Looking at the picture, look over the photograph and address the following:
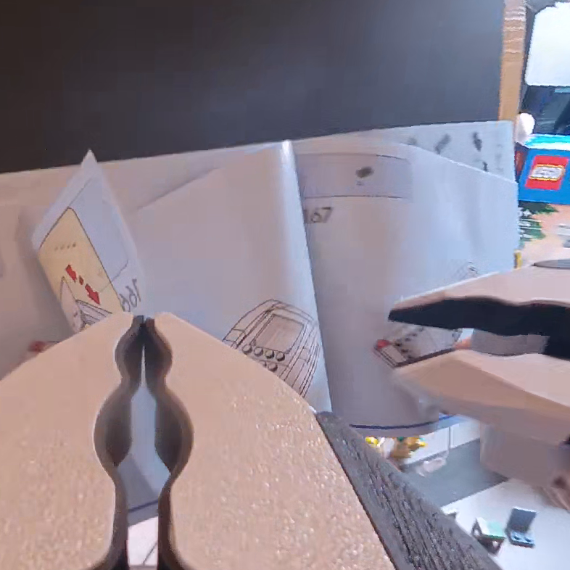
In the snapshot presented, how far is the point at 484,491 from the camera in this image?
507mm

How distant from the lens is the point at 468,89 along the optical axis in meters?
0.331

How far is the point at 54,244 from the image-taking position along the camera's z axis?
0.179 meters

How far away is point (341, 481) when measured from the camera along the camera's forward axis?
0.276ft

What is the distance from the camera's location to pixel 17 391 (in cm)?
9.0

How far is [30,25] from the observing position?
0.622ft

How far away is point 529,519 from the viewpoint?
469mm

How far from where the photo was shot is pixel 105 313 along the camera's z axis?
0.186 metres
